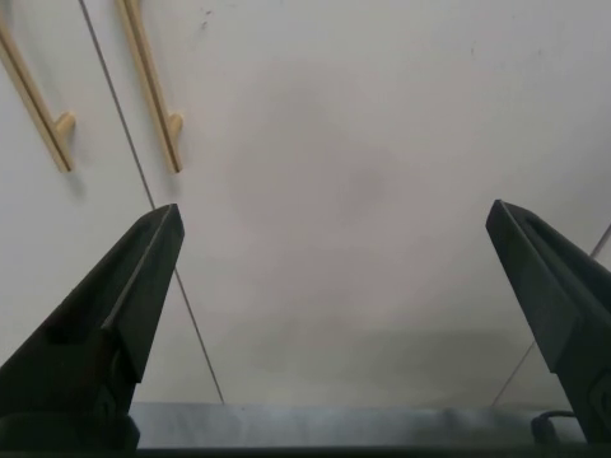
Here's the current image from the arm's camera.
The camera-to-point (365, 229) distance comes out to 30.7 cm.
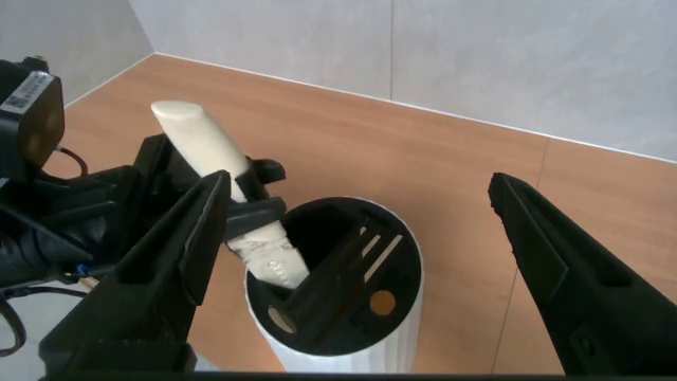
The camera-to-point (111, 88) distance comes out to 92.8 cm.
